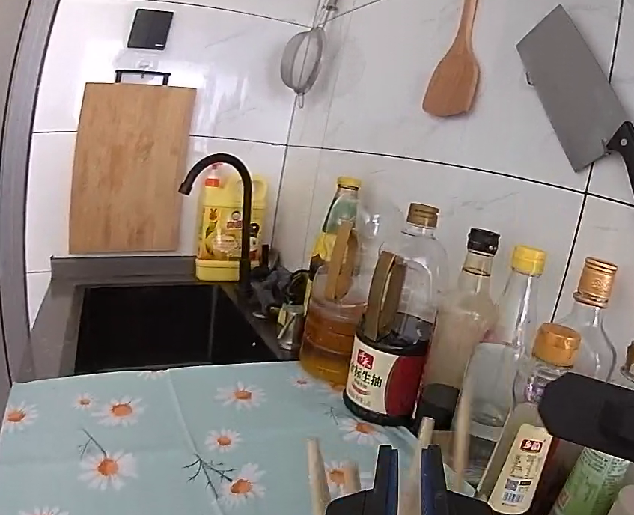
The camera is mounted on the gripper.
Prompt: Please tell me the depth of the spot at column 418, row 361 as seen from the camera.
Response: Approximately 49.1 cm.

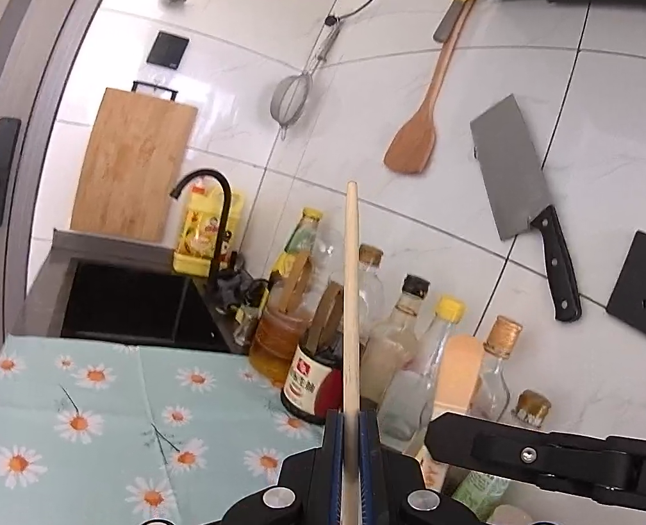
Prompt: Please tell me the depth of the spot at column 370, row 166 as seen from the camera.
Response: Approximately 67.7 cm.

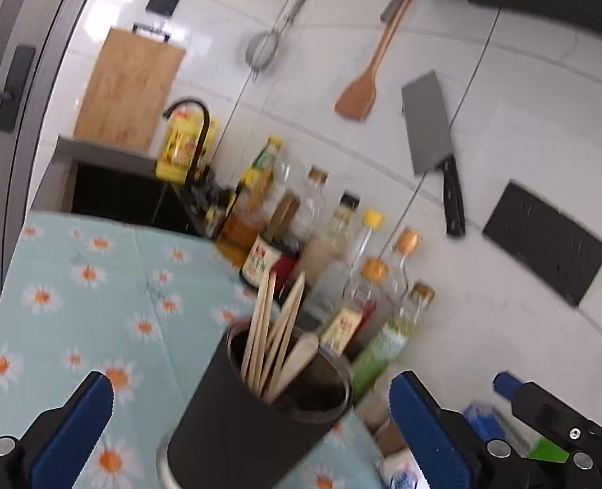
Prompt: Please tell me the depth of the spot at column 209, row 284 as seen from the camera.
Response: Approximately 59.5 cm.

